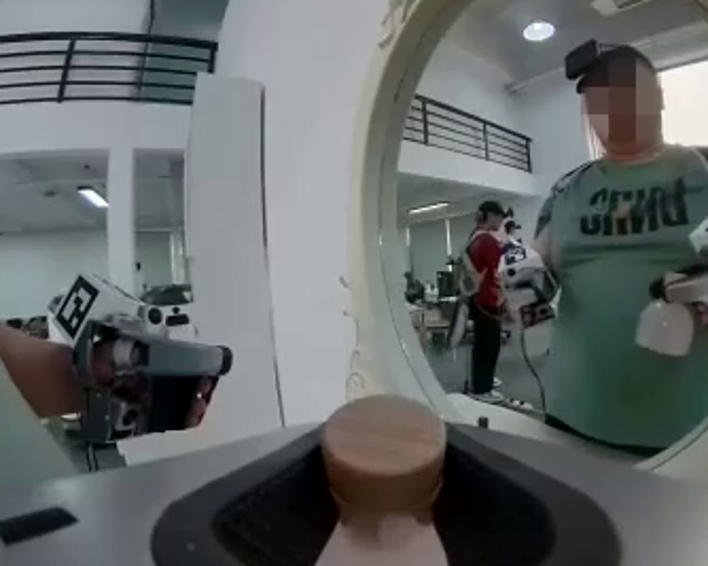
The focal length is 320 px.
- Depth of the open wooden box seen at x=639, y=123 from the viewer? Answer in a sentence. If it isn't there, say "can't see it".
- can't see it
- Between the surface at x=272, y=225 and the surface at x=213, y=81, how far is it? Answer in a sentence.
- Taking depth into account, the surface at x=213, y=81 and the surface at x=272, y=225 are 60.8 cm apart.
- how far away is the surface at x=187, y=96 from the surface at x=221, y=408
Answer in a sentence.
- The real-world distance between the surface at x=221, y=408 and the surface at x=187, y=96 is approximately 345.4 cm.
